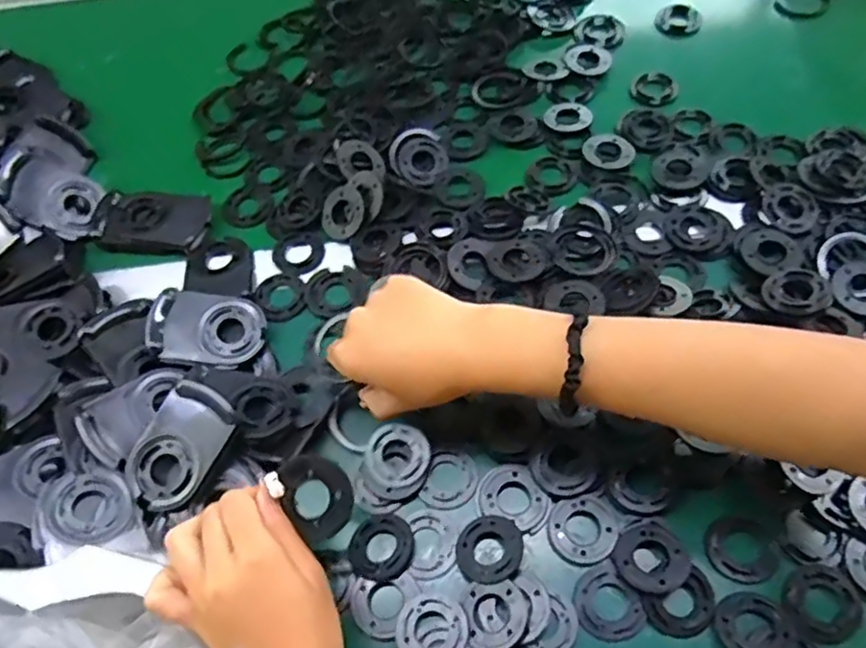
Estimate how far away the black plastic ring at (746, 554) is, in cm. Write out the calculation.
Endpoints: (704, 551), (779, 551)
Physical size ≈ 4.8 cm
Apparent size = 779 - 704 = 75 px
Focal length ≈ 640 px
Distance = focal length · physical size / apparent size = 640 · 4.8 / 75 = 41.0 cm
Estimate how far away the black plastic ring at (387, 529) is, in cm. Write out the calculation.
Endpoints: (380, 514), (380, 583)
Physical size ≈ 4.5 cm
Apparent size = 583 - 514 = 69 px
Distance = focal length · physical size / apparent size = 640 · 4.5 / 69 = 41.7 cm
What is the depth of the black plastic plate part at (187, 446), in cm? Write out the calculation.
Endpoints: (217, 392), (143, 504)
Physical size ≈ 9.0 cm
Apparent size = √((217 - 143)² + (504 - 392)²) = 134 px
Distance = focal length · physical size / apparent size = 640 · 9.0 / 134 = 43.0 cm
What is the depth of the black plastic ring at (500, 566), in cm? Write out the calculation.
Endpoints: (489, 515), (489, 584)
Physical size ≈ 4.4 cm
Apparent size = 584 - 515 = 69 px
Distance = focal length · physical size / apparent size = 640 · 4.4 / 69 = 40.8 cm
